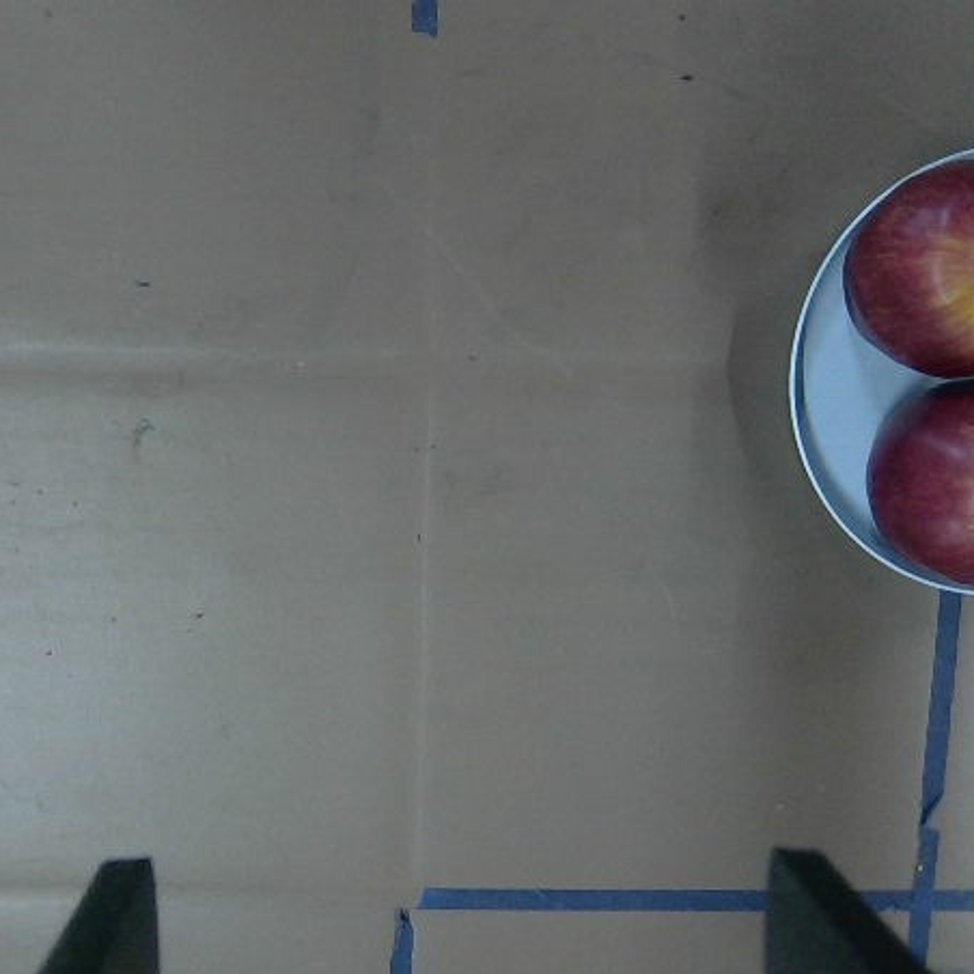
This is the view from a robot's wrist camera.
The vertical direction in the image that takes the gripper away from the apple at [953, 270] is down.
to line up with the gripper, the apple should go in the frame to the left.
Gripper direction (vertical, image) to get closer to the plate at [843, 382]: up.
